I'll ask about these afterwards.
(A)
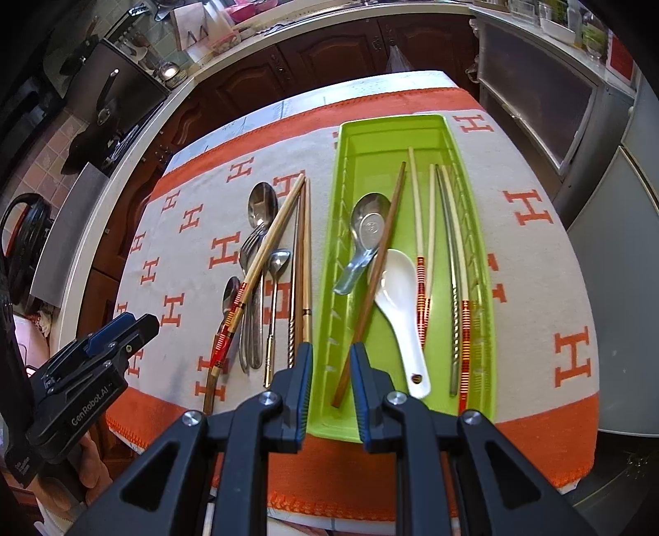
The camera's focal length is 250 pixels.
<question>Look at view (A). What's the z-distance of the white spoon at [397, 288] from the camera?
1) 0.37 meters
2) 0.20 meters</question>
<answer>2</answer>
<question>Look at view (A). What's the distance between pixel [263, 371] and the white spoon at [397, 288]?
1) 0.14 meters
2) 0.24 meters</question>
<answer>1</answer>
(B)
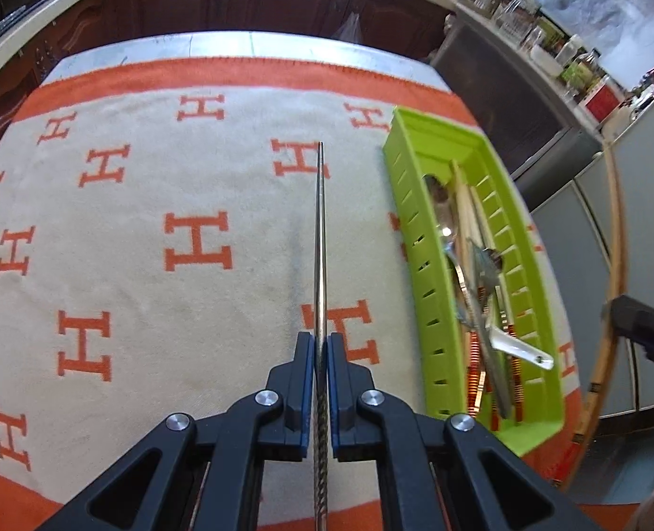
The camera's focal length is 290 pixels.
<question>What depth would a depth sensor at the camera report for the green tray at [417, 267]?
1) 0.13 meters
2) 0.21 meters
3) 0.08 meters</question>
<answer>2</answer>
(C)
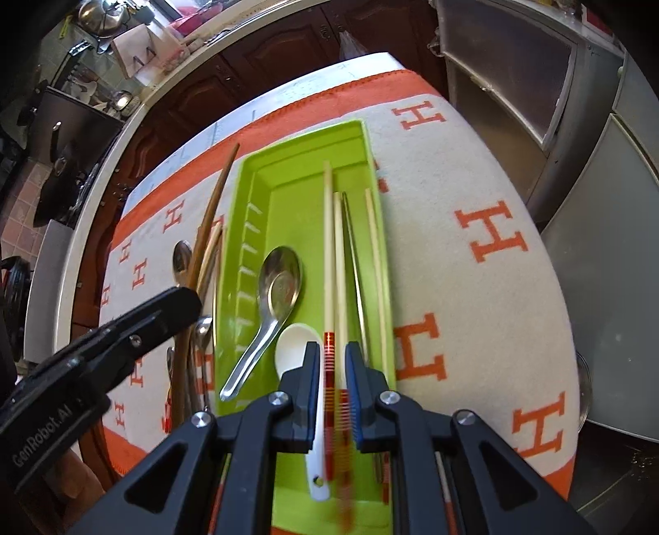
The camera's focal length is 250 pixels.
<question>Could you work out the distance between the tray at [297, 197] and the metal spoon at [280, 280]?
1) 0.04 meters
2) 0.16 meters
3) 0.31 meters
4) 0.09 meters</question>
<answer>4</answer>
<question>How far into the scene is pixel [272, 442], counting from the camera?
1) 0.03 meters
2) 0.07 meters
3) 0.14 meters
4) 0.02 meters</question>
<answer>2</answer>
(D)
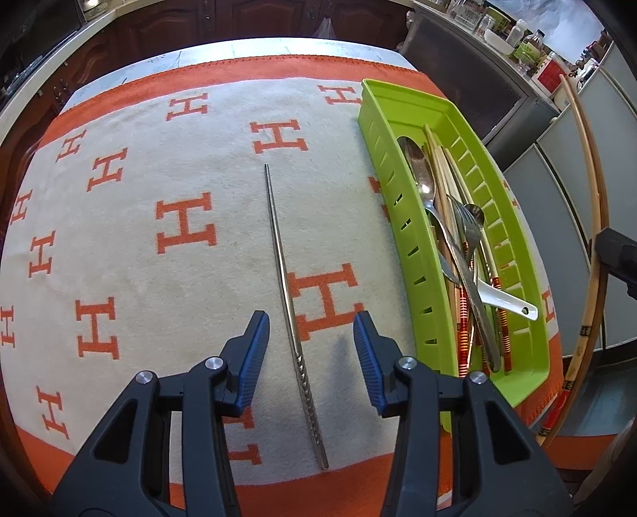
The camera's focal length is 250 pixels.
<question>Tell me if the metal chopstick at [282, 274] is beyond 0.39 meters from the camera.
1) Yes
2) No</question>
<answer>2</answer>
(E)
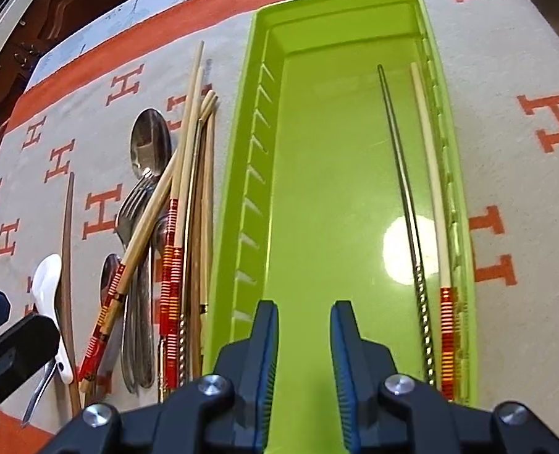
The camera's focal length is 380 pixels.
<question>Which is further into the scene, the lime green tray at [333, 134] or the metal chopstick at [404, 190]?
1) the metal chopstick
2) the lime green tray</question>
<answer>2</answer>
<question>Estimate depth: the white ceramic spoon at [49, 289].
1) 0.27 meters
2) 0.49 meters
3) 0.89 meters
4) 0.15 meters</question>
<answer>1</answer>
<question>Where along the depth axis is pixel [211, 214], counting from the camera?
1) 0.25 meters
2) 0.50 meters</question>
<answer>1</answer>
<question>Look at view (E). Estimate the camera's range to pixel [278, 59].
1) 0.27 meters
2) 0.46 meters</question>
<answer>1</answer>
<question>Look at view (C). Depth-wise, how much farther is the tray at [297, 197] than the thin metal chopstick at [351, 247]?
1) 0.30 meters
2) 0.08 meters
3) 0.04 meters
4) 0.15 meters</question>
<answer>3</answer>
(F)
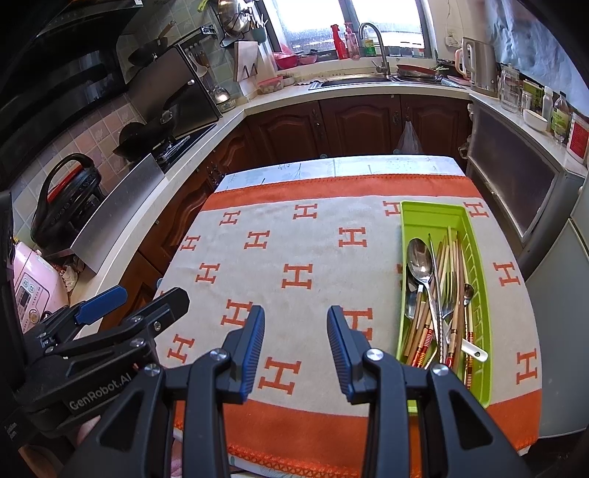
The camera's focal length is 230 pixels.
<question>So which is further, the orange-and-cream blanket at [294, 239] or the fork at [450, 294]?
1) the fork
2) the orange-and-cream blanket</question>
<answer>2</answer>
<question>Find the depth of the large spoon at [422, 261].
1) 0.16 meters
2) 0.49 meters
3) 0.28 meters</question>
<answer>3</answer>
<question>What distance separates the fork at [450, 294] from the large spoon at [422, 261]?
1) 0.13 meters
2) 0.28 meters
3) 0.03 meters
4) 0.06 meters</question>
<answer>4</answer>
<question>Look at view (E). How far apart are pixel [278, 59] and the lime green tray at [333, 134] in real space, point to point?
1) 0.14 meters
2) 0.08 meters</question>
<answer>2</answer>
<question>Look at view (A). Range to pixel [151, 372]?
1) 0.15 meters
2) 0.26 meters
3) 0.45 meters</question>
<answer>2</answer>
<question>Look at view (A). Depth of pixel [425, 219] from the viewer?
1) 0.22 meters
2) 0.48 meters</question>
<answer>1</answer>
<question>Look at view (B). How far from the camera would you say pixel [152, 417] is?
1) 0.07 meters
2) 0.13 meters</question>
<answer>2</answer>
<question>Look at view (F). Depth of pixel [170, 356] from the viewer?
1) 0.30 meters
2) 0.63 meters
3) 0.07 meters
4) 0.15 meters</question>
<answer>1</answer>
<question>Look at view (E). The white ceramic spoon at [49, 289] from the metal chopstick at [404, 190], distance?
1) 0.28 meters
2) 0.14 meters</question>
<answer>1</answer>
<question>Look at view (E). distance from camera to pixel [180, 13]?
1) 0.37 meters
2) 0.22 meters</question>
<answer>1</answer>
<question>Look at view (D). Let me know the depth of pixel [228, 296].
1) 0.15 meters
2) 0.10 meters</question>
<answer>1</answer>
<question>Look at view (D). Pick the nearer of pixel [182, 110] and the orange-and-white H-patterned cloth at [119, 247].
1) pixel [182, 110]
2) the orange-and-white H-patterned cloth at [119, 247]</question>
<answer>2</answer>
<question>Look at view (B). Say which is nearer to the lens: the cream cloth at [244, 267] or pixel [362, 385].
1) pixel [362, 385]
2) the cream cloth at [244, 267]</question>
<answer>1</answer>
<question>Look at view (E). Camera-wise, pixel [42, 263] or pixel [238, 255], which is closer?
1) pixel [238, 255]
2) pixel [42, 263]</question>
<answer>1</answer>
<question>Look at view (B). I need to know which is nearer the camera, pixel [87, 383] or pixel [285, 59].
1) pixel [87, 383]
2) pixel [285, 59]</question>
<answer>1</answer>
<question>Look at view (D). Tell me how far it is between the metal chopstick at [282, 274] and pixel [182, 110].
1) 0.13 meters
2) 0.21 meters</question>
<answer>2</answer>
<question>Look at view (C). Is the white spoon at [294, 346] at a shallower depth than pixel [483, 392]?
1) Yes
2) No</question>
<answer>2</answer>
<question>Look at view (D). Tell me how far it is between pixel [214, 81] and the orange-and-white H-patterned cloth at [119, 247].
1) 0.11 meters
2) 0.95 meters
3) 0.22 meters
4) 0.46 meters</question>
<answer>3</answer>
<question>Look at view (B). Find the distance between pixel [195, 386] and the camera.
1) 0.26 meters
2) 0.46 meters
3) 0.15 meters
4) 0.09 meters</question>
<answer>3</answer>
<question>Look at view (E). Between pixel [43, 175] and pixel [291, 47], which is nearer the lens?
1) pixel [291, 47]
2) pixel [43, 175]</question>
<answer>1</answer>
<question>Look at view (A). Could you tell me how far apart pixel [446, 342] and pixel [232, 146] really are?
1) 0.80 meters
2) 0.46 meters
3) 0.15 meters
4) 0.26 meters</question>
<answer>2</answer>
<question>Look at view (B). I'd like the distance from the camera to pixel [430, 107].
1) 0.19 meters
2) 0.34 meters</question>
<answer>2</answer>
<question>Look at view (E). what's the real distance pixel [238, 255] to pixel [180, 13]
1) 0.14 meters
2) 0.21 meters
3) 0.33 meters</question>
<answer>3</answer>
